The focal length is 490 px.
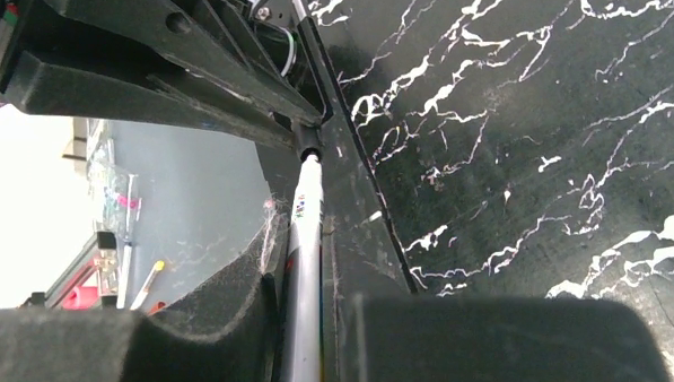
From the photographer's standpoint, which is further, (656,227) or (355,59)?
(355,59)

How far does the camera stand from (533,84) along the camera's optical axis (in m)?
0.333

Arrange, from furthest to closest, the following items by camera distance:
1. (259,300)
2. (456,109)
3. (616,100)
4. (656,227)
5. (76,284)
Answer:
(76,284), (456,109), (616,100), (656,227), (259,300)

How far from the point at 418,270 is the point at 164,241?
16.51 inches

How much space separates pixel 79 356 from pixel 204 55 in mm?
180

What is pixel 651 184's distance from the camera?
279mm

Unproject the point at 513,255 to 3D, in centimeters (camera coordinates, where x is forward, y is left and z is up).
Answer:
(33.1, -11.8, -4.3)

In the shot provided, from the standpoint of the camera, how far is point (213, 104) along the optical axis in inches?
8.47

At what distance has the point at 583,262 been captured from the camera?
0.300m

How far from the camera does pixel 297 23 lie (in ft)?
1.708

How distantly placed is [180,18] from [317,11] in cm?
34.1

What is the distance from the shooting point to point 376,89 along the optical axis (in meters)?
0.433

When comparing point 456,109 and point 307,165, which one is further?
point 456,109

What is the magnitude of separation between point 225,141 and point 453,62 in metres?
0.317

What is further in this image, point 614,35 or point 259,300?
point 614,35

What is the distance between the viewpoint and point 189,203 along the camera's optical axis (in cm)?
64.1

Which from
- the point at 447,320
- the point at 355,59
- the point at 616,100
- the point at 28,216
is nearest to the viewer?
the point at 447,320

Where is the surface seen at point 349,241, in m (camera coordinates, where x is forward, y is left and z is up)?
(0.439, -0.011, -0.044)

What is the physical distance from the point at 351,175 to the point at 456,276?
0.136 meters

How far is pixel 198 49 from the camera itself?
0.193 metres

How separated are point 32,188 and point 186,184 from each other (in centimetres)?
191.6

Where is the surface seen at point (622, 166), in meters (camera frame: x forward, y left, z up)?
(0.290, -0.170, 0.015)

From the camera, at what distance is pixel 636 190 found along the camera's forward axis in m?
0.284
